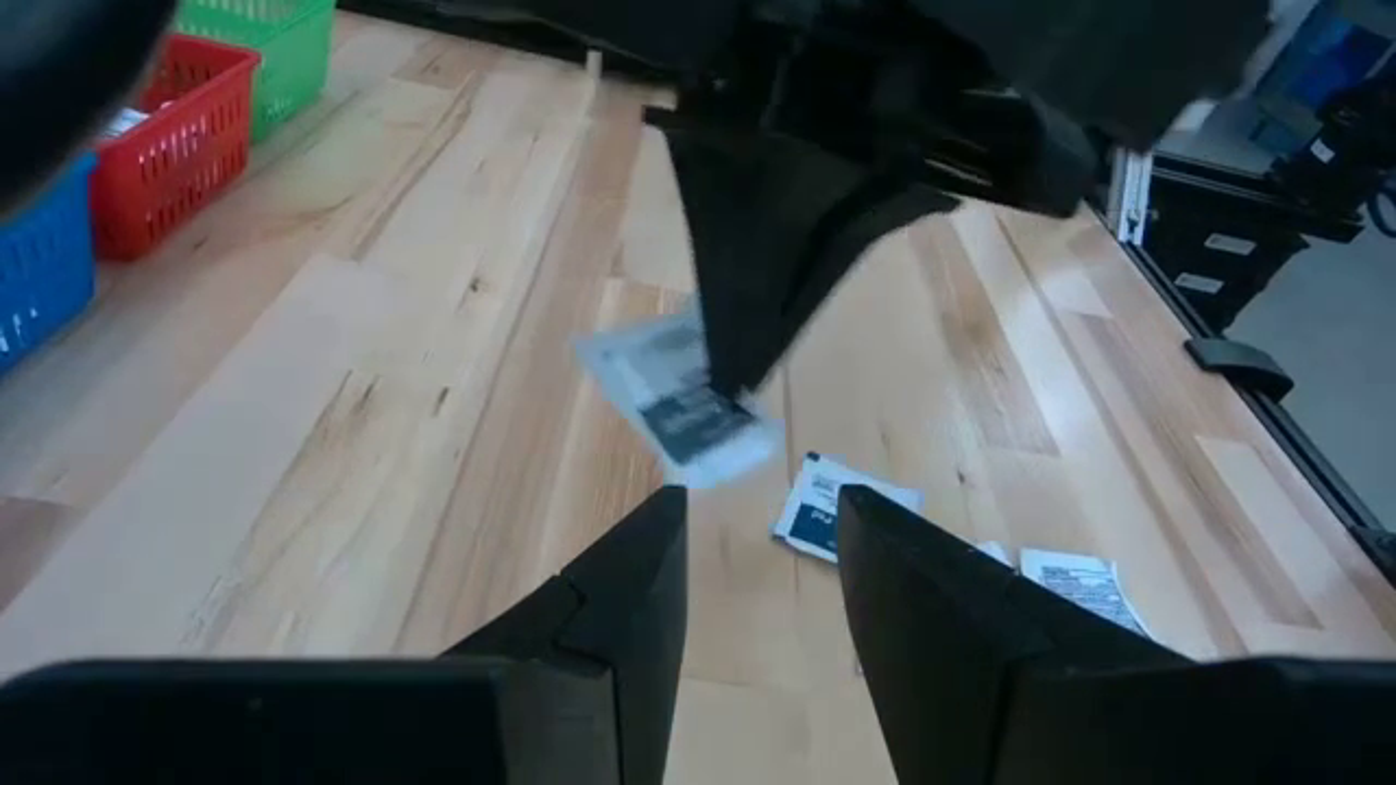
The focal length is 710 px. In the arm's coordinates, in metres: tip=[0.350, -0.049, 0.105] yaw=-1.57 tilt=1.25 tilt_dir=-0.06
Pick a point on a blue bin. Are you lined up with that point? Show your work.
Blue bin: pixel (46, 236)
Spot straight below the gripper: below the picture
Offset right in the picture ≈ -0.222 m
Offset up in the picture ≈ 0.141 m
Picture right, in the arm's axes = (cos(yaw), sin(yaw)) = (cos(-1.57), sin(-1.57)) = (0.001, -1.000)
Picture up, in the arm's axes = (-sin(yaw), cos(yaw)) = (1.000, 0.001)
Move = offset right × picture right + offset up × picture up = -0.222 × (0.001, -1.000) + 0.141 × (1.000, 0.001) = (0.141, 0.222) m
Target = tip + move = (0.350, -0.049) + (0.141, 0.222) = (0.491, 0.173) m
Length of the move = √(0.141² + 0.222²) = 0.263 m
Lined up (within 0.02 m)? 0.263 ≥ 0.02, so no
